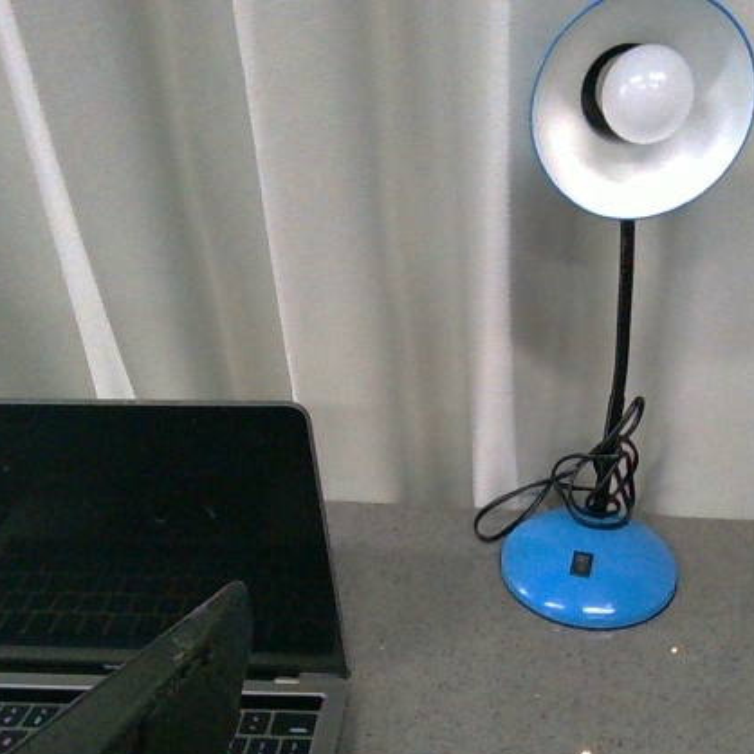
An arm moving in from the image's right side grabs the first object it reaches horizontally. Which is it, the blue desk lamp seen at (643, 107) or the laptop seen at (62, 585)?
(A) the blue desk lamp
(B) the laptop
(A)
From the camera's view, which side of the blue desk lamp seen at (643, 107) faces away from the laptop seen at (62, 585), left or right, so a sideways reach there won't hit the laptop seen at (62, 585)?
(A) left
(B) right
(B)
